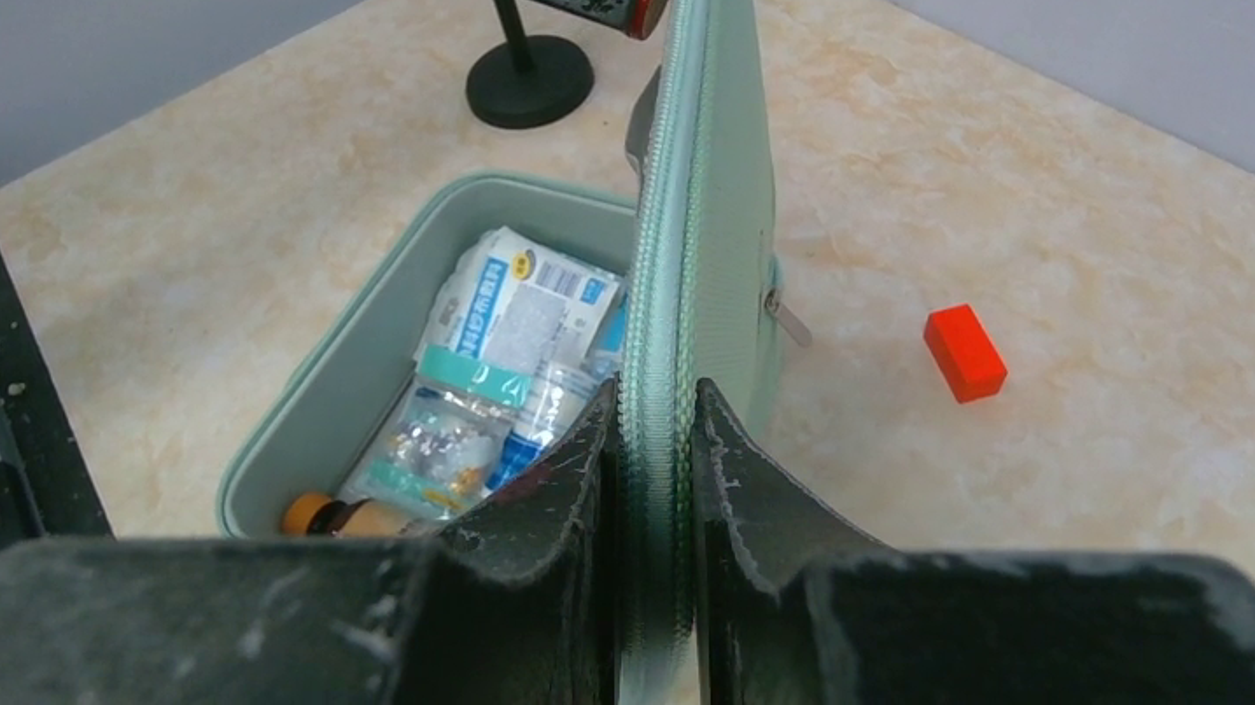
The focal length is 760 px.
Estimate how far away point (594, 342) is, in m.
0.438
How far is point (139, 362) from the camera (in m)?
0.517
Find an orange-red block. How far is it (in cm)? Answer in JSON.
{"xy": [956, 338], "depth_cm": 43.9}
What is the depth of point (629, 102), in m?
0.630
